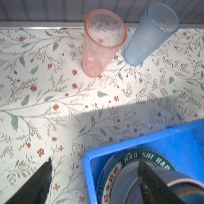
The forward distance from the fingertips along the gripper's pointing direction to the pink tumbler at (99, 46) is 0.168 metres.
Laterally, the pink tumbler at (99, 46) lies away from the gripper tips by 0.014 metres to the right.
